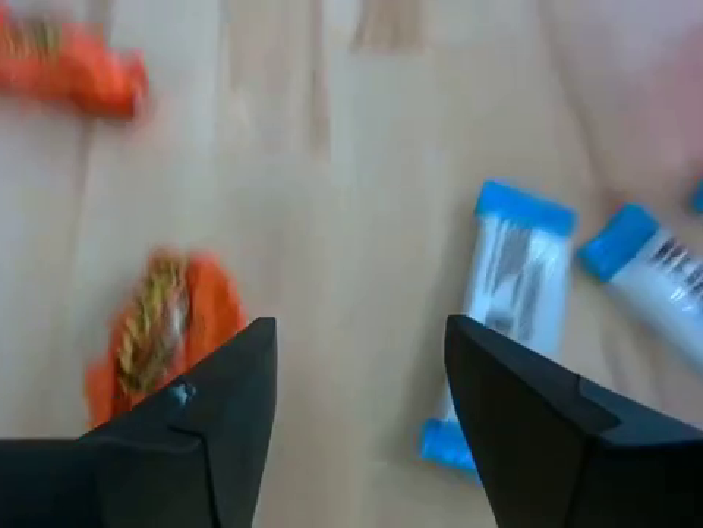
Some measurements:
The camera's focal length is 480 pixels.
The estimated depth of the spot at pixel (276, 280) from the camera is 0.157 meters.
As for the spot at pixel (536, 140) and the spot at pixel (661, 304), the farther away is the spot at pixel (536, 140).
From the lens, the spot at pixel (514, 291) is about 0.156 meters away.
